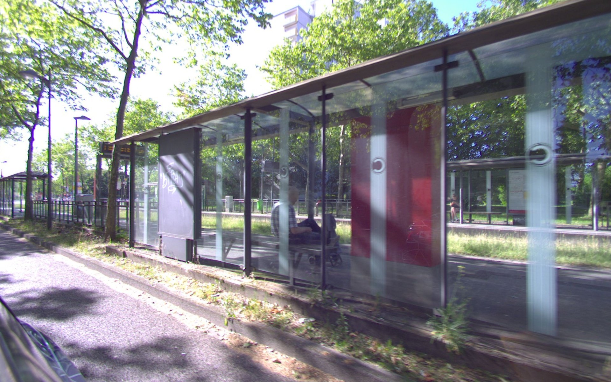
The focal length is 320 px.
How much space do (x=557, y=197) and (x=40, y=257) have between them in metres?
10.3

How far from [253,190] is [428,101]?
2.47 metres

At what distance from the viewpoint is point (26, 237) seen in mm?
11013

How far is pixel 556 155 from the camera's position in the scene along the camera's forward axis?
228 centimetres

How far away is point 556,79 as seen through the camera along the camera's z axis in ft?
7.34

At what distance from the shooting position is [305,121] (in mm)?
5288

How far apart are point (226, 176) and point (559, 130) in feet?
13.4

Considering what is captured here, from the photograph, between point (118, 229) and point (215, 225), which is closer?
point (215, 225)

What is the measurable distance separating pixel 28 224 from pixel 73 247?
402 inches

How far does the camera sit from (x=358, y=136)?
3.48 meters

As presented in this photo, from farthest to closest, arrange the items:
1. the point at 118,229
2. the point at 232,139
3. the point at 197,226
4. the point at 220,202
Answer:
1. the point at 118,229
2. the point at 232,139
3. the point at 197,226
4. the point at 220,202

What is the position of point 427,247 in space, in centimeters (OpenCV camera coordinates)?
(336, 147, 840)

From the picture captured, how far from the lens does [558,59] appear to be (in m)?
2.26

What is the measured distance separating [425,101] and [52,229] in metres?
14.9

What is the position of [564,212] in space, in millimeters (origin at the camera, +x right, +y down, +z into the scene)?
(1826, 150, 2201)

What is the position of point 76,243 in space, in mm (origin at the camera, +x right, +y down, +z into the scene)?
(-6256, 1448, 8856)

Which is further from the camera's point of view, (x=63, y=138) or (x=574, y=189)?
(x=63, y=138)

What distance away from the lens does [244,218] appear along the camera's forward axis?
4338 millimetres

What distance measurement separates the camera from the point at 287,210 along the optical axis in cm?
404

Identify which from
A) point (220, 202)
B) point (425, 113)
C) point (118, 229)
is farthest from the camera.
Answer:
point (118, 229)

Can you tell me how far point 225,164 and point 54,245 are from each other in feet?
23.6

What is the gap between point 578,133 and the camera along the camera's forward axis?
85.1 inches

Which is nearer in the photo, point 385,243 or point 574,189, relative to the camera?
point 574,189
